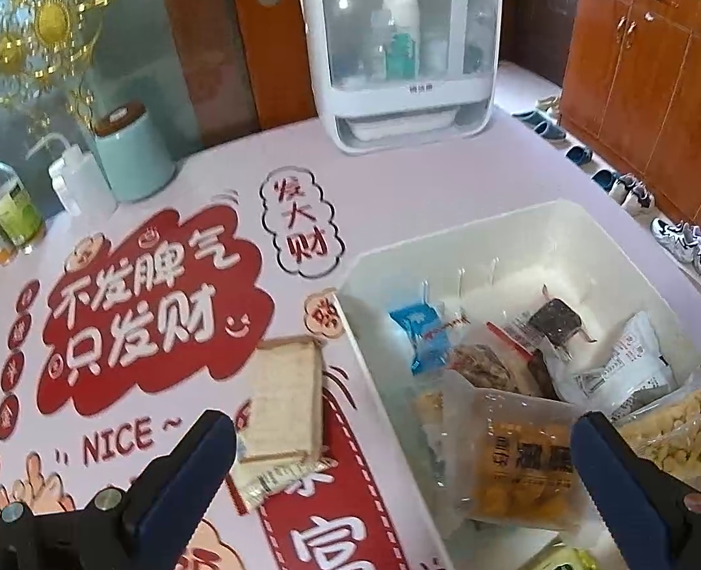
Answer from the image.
distance camera to the spot at pixel (618, 188) ... 1473 millimetres
3D dist the spot at pixel (666, 328) to the spot at pixel (618, 188) ... 1620 millimetres
range to the spot at pixel (199, 354) ... 369 millimetres
